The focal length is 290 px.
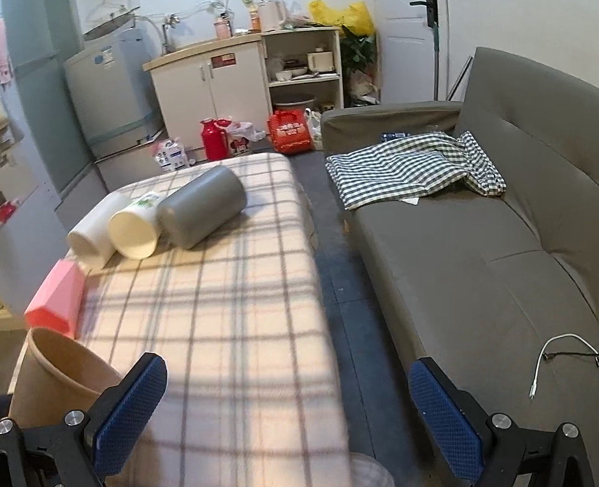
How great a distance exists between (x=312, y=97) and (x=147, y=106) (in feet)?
3.62

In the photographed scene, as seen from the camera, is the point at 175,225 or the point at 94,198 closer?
the point at 175,225

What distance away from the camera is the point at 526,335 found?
396 millimetres

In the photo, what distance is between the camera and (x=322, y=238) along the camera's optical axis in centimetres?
113.4

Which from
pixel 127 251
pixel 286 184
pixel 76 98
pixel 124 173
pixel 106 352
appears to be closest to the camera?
pixel 106 352

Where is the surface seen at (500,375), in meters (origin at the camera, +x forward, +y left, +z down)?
(0.357, -0.335, 0.204)

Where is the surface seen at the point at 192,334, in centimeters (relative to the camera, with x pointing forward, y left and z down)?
(25.0, 10.0, 8.4)

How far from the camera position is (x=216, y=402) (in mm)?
197

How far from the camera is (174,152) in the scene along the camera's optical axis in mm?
1662

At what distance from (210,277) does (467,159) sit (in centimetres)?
84.6

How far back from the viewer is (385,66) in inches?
66.03

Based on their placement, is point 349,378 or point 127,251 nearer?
point 127,251

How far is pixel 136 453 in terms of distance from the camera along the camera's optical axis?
0.16 metres

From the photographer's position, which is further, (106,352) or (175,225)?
(175,225)

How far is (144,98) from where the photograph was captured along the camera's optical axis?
152.2 cm

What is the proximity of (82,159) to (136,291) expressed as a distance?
6.159 ft

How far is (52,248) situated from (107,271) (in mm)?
1296

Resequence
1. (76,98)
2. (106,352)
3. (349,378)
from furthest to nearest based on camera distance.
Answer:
(76,98)
(349,378)
(106,352)

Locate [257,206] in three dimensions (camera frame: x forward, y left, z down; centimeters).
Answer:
(39.9, 5.8, -5.1)

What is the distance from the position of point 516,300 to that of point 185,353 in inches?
23.03

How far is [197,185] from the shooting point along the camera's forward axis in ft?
1.10

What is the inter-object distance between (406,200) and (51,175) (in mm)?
1797

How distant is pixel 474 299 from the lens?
0.48 metres
